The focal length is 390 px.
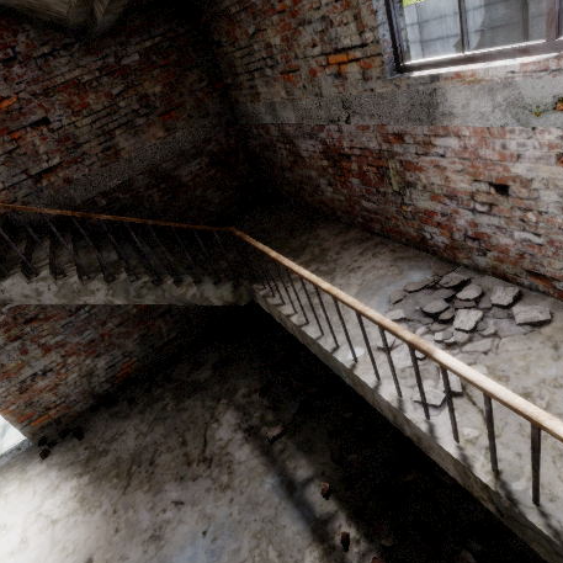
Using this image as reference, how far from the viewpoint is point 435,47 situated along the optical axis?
21.3 metres

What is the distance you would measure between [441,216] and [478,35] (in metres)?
20.5

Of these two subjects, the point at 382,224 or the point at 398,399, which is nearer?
the point at 398,399

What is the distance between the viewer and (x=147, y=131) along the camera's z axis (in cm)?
603

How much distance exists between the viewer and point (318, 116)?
4628 mm

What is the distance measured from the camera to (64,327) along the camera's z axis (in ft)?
21.0

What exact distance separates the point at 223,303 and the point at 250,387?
1.85 m

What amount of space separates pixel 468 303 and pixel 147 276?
3297 mm

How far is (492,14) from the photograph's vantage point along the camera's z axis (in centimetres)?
1809

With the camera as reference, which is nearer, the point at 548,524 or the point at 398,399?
the point at 548,524

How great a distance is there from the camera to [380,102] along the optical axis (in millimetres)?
3681

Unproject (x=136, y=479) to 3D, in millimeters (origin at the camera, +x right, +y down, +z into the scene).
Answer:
(-2040, 2777, 5450)

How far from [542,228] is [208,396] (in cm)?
507

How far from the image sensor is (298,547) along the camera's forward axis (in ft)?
13.3

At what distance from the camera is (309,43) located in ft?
13.3

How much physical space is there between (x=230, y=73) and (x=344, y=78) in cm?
270

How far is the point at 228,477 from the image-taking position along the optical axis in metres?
4.99

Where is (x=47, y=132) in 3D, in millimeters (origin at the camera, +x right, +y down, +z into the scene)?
(-3263, -2072, 5432)

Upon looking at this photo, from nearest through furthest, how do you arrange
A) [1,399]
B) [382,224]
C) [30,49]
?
1. [382,224]
2. [30,49]
3. [1,399]

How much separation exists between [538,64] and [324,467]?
4.30 metres

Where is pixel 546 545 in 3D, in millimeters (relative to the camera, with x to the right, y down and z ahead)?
(1397, 1395, 2103)

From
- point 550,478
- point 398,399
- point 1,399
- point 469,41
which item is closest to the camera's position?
point 550,478

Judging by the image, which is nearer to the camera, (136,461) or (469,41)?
(136,461)
